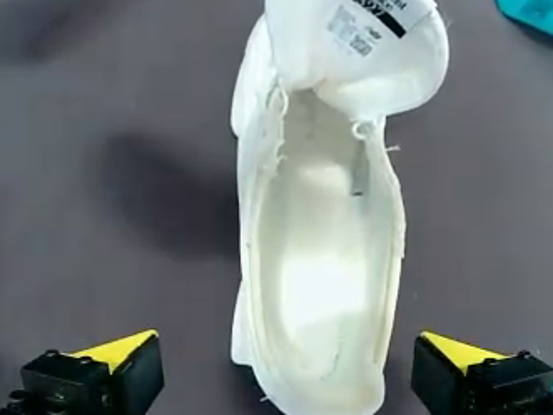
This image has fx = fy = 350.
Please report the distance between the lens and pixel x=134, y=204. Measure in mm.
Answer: Around 251 millimeters.
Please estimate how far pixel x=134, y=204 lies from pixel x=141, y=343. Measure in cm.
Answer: Around 17.5 centimeters.
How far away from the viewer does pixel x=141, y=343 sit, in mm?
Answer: 94 millimeters from the camera.
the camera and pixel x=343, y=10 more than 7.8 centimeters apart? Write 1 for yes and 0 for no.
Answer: 1
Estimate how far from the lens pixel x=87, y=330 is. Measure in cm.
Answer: Roughly 22.9 centimeters.
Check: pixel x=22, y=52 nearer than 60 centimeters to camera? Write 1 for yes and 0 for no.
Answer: 1
